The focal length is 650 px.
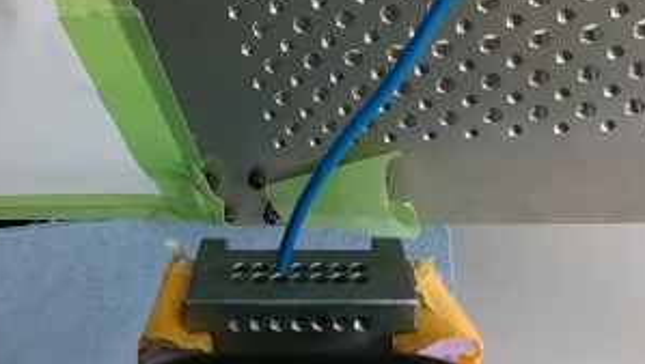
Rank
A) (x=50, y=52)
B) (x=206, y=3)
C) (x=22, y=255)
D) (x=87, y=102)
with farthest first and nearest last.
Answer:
(x=22, y=255) > (x=87, y=102) > (x=50, y=52) > (x=206, y=3)

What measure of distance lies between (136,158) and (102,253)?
0.345 feet

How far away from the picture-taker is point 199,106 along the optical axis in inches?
13.72

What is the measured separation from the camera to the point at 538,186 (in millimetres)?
348

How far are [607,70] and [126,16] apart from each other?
0.729 feet

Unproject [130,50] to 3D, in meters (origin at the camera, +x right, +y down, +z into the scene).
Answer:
(-0.098, -0.067, 0.328)

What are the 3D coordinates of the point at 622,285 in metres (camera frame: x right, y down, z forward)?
(0.182, 0.063, 0.405)

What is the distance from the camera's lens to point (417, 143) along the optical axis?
342 millimetres

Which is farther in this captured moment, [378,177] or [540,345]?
[540,345]

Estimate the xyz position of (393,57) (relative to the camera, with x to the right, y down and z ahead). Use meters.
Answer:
(0.033, -0.059, 0.310)

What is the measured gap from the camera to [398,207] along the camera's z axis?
1.234ft

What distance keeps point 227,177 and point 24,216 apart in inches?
6.91

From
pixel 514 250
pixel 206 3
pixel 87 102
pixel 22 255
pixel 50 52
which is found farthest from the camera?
pixel 22 255

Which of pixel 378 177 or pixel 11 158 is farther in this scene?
pixel 11 158

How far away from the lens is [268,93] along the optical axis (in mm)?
334

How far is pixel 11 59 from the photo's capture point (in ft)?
1.138

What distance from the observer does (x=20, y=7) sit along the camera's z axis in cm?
32.0

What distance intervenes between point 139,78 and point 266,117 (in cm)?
7.0

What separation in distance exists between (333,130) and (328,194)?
0.045 m

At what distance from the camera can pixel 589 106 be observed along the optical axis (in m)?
0.311

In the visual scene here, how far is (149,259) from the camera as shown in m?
0.456

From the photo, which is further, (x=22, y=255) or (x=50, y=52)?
(x=22, y=255)

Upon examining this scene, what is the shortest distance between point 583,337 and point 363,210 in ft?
0.634
